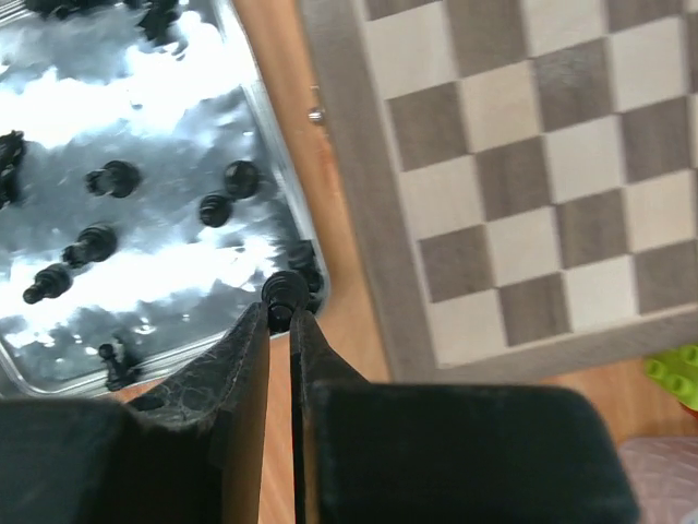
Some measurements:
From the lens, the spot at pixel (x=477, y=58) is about 0.192 meters away.
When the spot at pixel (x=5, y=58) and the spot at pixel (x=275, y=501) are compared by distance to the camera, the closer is the spot at pixel (x=5, y=58).
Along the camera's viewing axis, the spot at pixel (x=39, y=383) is 0.239 meters out.
